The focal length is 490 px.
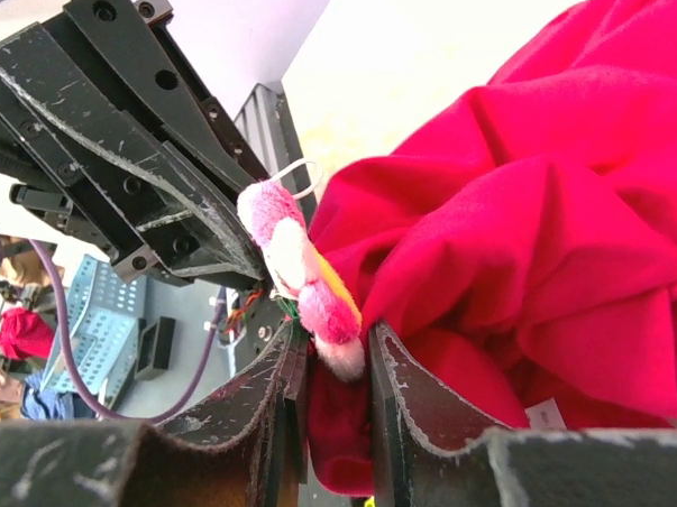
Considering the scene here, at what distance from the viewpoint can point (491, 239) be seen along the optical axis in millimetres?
153

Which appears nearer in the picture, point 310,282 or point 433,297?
point 310,282

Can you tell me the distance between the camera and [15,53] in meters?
0.166

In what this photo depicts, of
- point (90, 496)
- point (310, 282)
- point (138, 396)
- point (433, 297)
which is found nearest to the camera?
point (90, 496)

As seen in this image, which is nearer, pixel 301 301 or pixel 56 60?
pixel 301 301

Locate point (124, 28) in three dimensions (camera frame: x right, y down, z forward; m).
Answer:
(-0.077, -0.081, 0.176)

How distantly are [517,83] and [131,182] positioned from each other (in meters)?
0.180

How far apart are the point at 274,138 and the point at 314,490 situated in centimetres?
38.9

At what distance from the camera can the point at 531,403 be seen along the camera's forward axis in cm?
20.9

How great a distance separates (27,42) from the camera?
16.7 cm

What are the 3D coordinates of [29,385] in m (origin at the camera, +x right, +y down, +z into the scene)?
(-0.728, 0.312, 1.152)

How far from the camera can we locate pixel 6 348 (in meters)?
2.485

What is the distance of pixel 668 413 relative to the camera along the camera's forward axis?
0.152m

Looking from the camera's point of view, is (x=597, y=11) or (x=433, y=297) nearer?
(x=433, y=297)

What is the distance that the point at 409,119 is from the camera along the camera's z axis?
1.207 feet

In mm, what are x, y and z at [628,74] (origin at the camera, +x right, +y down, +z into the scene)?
(122, -75, 199)

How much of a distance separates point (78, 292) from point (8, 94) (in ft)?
2.693

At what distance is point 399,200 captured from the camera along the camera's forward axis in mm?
220

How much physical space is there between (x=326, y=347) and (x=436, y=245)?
0.177ft

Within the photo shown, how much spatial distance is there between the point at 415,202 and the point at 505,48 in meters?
0.152

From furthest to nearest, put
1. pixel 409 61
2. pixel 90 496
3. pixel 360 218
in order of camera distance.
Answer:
pixel 409 61 > pixel 360 218 > pixel 90 496

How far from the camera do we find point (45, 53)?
0.168 meters

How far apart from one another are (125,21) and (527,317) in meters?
0.181
